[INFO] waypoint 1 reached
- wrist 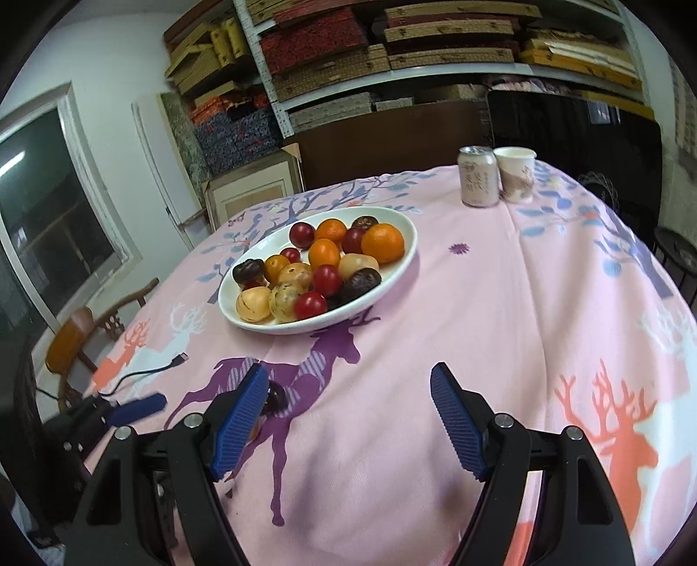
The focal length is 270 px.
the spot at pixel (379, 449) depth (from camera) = 16.1 cm
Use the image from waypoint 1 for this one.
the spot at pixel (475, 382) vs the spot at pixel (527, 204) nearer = The spot at pixel (475, 382)
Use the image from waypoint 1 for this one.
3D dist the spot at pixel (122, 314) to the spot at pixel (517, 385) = 137.9 cm
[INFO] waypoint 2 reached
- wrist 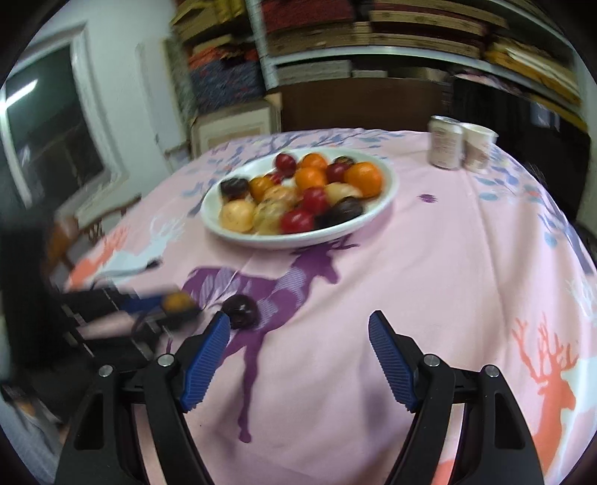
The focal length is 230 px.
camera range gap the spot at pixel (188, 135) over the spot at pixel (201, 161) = 73.7 cm
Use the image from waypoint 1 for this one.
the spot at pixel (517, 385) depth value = 16.2 cm
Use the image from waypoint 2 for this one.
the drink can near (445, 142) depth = 29.9 cm
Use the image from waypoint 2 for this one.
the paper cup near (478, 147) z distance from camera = 27.8 cm
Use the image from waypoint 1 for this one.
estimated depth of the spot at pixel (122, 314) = 89.7 cm
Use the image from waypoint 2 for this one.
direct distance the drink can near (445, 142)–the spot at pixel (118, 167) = 143.8 cm
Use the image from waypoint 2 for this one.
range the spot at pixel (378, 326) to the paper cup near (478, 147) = 39.4 cm
